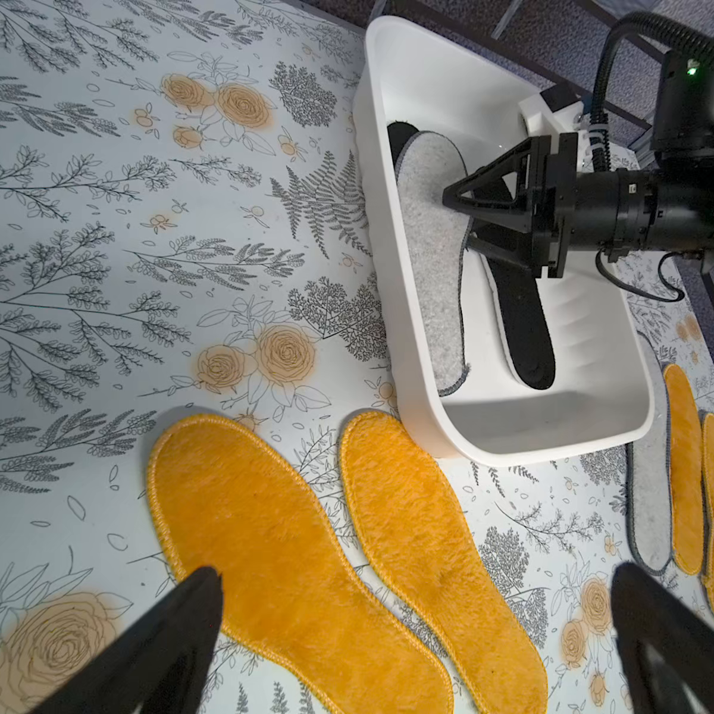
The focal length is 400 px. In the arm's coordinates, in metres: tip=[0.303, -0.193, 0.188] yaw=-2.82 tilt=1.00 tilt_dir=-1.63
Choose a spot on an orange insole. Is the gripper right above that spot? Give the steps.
Orange insole: at (236, 511)
Where the gripper would land: (262, 564)
Offset right in the picture ≈ -0.018 m
Offset up in the picture ≈ 0.025 m
Picture right, in the arm's axes = (cos(yaw), sin(yaw)) = (cos(-2.82), sin(-2.82)) = (-0.949, -0.316)
Picture up, in the arm's axes = (-sin(yaw), cos(yaw)) = (0.316, -0.949)
Move = offset right · picture right + offset up · picture up = -0.018 · (-0.949, -0.316) + 0.025 · (0.316, -0.949) = (0.025, -0.018) m
Goal = tip + move = (0.303, -0.193) + (0.025, -0.018) = (0.328, -0.211) m
Length of the move = √(0.025² + (-0.018)²) = 0.031 m
Lined up (within 0.02 m)? 0.031 ≥ 0.02, so no
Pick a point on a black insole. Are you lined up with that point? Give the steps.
Black insole: at (518, 296)
Where the gripper would land: (262, 564)
Offset right in the picture ≈ 0.207 m
Offset up in the picture ≈ 0.219 m
Picture right, in the arm's axes = (cos(yaw), sin(yaw)) = (cos(-2.82), sin(-2.82)) = (-0.949, -0.316)
Picture up, in the arm's axes = (-sin(yaw), cos(yaw)) = (0.316, -0.949)
Move = offset right · picture right + offset up · picture up = 0.207 · (-0.949, -0.316) + 0.219 · (0.316, -0.949) = (-0.127, -0.273) m
Goal = tip + move = (0.303, -0.193) + (-0.127, -0.273) = (0.176, -0.466) m
Length of the move = √((-0.127)² + (-0.273)²) = 0.301 m
Lined up (within 0.02 m)? 0.301 ≥ 0.02, so no
